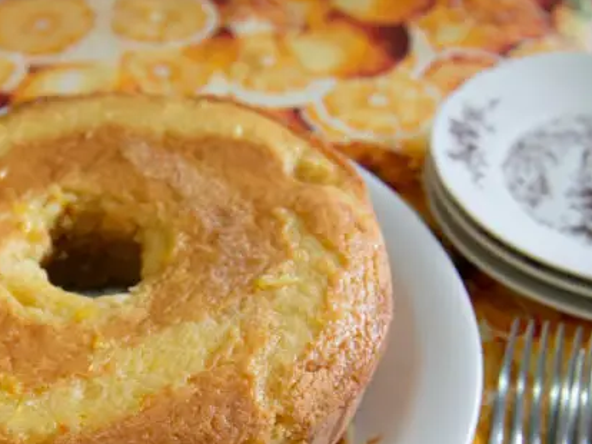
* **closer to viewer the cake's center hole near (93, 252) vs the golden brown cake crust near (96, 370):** golden brown cake crust
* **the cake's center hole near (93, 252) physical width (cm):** 3.7
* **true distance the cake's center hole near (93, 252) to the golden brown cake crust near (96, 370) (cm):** 9.8
